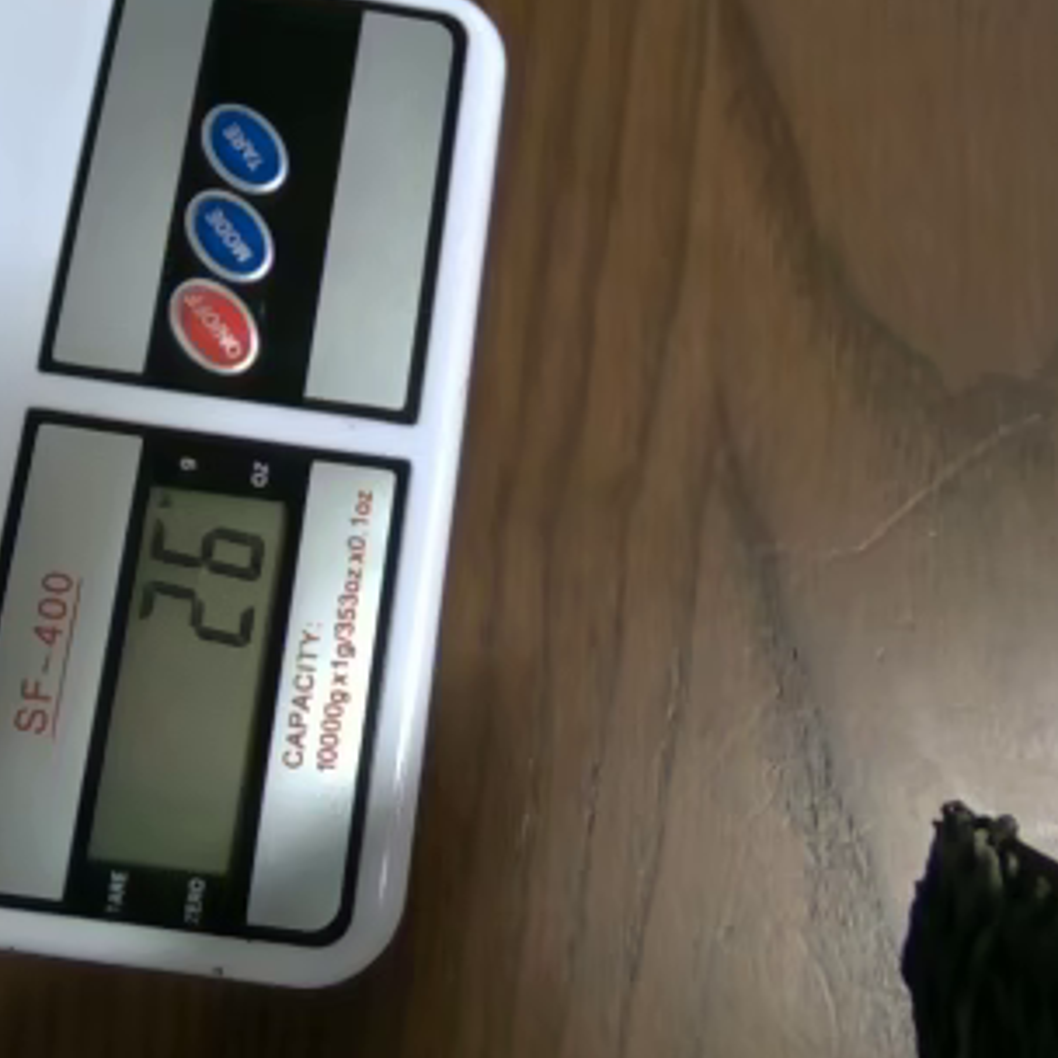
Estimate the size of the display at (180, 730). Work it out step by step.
True size ≈ 5.1 cm
Opposite edges: (157, 864), (221, 494)
Size in pixels = √((221 - 157)² + (864 - 494)²) = 375 px
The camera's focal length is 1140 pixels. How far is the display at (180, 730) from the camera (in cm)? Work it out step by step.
Depth = focal length × true size / size in pixels = 1140 × 5.1 / 375 = 15.5 cm
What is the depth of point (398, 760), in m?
0.157
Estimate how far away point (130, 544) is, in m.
0.160
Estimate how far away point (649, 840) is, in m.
0.166
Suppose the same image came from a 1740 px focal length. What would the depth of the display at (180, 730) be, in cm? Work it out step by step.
Depth = focal length × true size / size in pixels = 1740 × 5.1 / 375 = 23.7 cm
